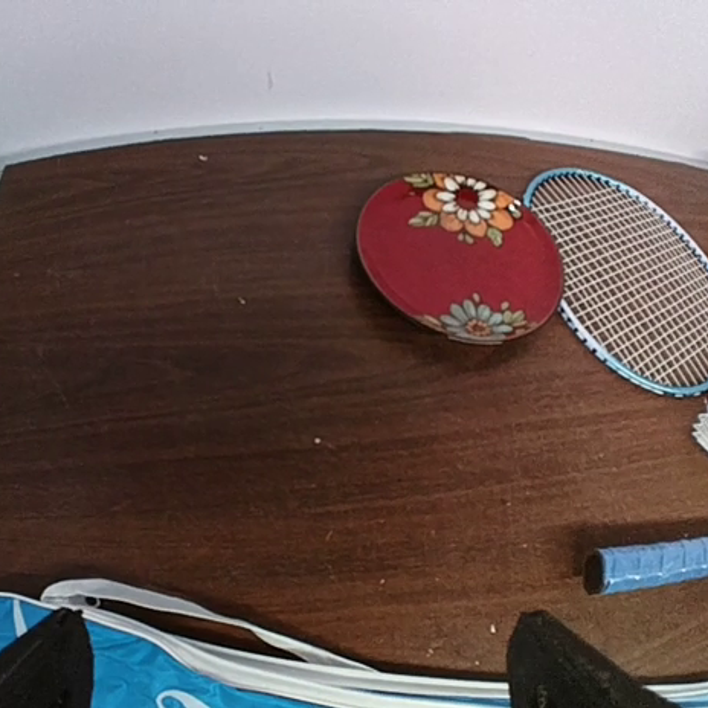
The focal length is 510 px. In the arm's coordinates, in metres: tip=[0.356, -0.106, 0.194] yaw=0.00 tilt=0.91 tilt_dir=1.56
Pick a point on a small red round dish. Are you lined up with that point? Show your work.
Small red round dish: at (453, 251)
Spot straight below the gripper: (294, 637)
Offset right in the picture: about 0.115 m
Offset up in the picture: about 0.256 m
Picture right, in the arm's axes = (cos(yaw), sin(yaw)) = (cos(0.00), sin(0.00)) = (1.000, 0.000)
Picture up, in the arm's axes = (-sin(yaw), cos(yaw)) = (0.000, 1.000)
Move = offset right * picture right + offset up * picture up = 0.115 * (1.000, 0.000) + 0.256 * (0.000, 1.000) = (0.115, 0.256) m
Goal = tip + move = (0.356, -0.106) + (0.115, 0.256) = (0.471, 0.150) m
Length of the move = sqrt(0.115^2 + 0.256^2) = 0.281 m
Lined up (within 0.02 m)? 0.281 >= 0.02, so no
